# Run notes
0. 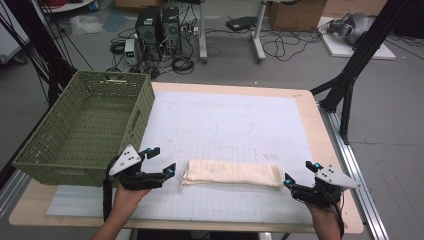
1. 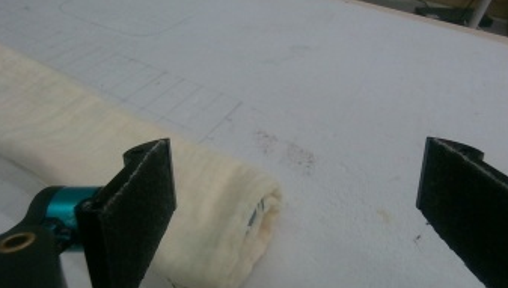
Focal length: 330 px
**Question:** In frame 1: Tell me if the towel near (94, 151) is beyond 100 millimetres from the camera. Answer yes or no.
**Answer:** Yes

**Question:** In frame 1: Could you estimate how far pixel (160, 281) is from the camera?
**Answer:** 155 millimetres

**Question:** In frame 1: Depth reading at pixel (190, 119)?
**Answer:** 240 millimetres

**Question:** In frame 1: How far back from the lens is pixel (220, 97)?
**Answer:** 261 millimetres

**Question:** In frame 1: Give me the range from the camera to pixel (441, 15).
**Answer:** 1967 millimetres

